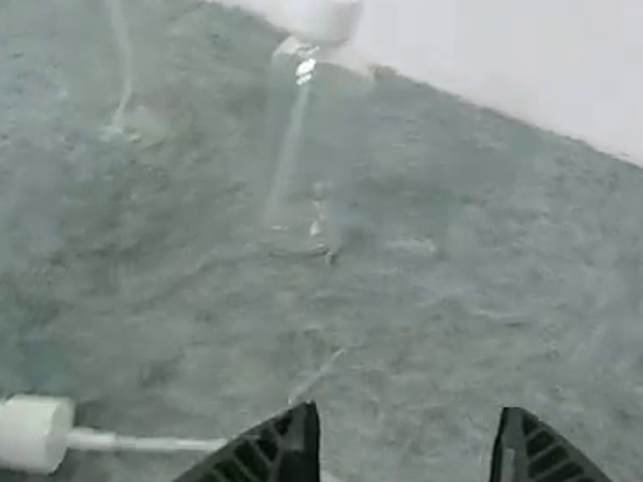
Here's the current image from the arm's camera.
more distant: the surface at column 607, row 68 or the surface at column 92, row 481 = the surface at column 607, row 68
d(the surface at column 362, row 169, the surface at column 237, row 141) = 0.063 meters
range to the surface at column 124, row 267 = 0.330 meters
